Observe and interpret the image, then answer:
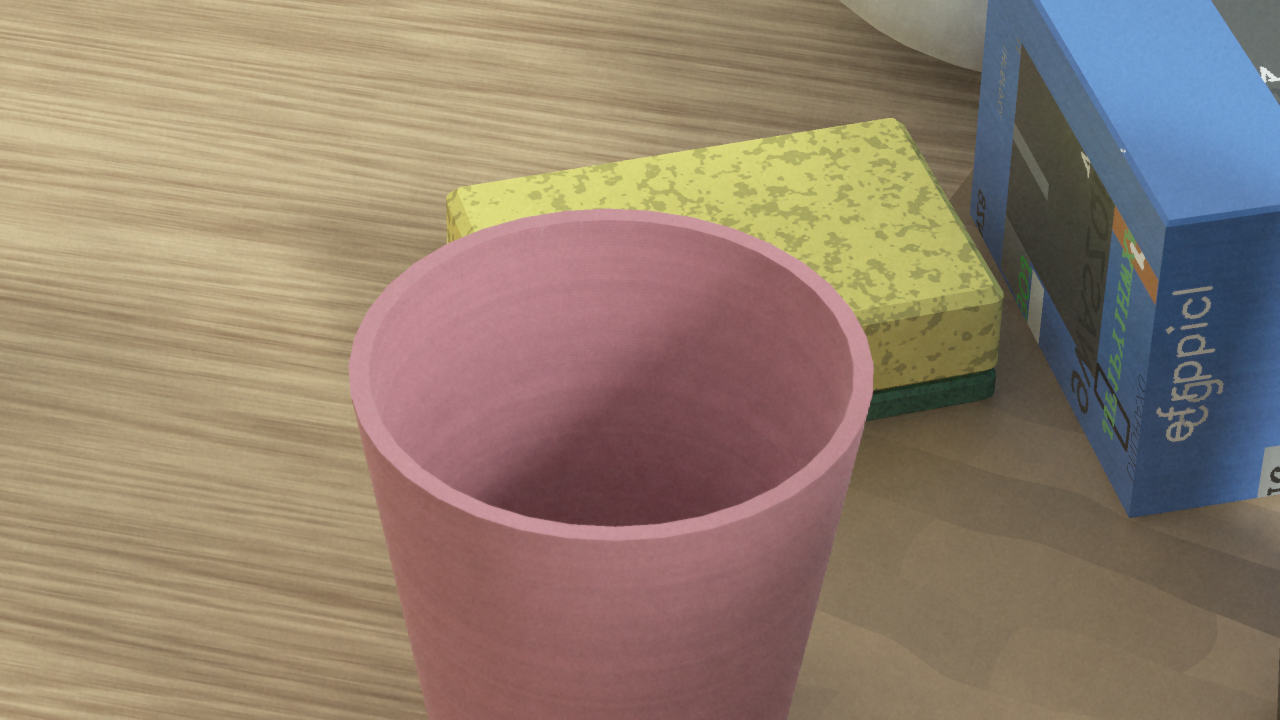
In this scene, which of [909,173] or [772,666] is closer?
[772,666]

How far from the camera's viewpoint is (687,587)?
1.789 ft

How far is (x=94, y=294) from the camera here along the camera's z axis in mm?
709

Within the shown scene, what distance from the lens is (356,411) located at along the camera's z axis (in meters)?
0.56

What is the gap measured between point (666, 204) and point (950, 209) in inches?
2.06

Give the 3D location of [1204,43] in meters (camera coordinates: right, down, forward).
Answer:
(0.100, -0.056, 0.661)

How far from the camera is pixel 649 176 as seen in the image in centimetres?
69.6

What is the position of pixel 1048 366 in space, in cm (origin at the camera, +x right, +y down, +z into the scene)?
(7.6, 0.1, 69.5)

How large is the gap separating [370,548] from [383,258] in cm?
8.3

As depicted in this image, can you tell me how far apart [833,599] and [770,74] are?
6.28 inches

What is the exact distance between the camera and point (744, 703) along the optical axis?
575mm

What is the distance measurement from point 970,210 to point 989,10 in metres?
0.05

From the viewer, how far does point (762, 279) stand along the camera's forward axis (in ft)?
1.93

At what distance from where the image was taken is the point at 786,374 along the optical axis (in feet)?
1.94

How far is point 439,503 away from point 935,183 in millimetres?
184

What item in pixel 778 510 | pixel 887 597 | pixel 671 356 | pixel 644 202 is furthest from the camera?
pixel 644 202

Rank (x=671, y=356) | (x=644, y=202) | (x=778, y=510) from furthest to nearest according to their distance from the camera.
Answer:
(x=644, y=202) > (x=671, y=356) > (x=778, y=510)

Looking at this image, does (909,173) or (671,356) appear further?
(909,173)

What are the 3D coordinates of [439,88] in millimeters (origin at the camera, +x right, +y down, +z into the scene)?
(-41, -55, 764)

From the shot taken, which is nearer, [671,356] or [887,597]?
[671,356]

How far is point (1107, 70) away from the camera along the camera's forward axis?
654 mm

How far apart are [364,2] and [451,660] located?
250 mm

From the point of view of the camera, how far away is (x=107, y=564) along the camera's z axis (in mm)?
651
